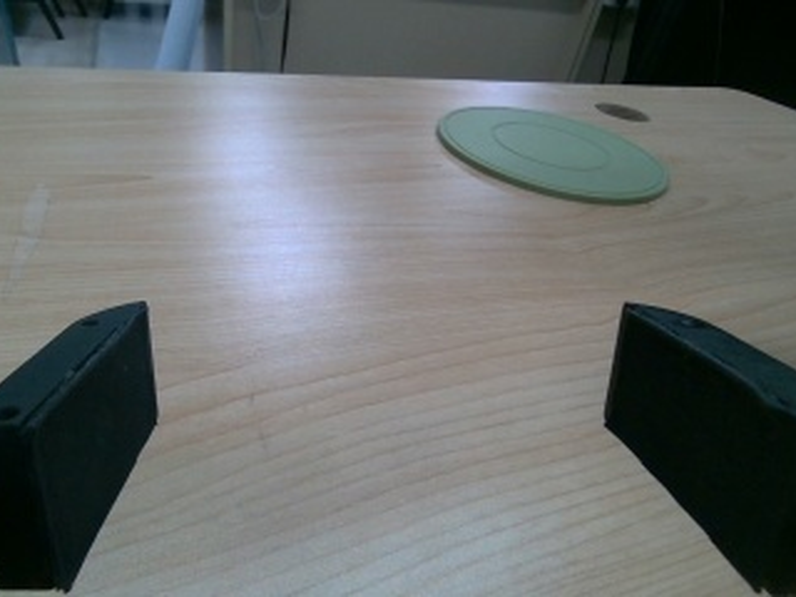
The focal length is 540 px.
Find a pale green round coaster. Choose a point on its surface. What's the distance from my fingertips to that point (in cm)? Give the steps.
Where the fingertips would meet: pixel (379, 334), depth ≈ 11.4 cm
Pale green round coaster: pixel (558, 155), depth ≈ 37.2 cm
Forward = object depth - fingertip depth = 37.2 - 11.4 = 25.8 cm
Right of the fingertips ≈ 14.6 cm
Down from the fingertips ≈ -10.7 cm
Straight-line distance = sqrt(forward^2 + right^2 + down^2) = sqrt(25.8^2 + 14.6^2 + (-10.7)^2) = 31.5 cm
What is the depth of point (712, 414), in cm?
7.4
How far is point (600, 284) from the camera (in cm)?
25.3
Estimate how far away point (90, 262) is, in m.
0.222
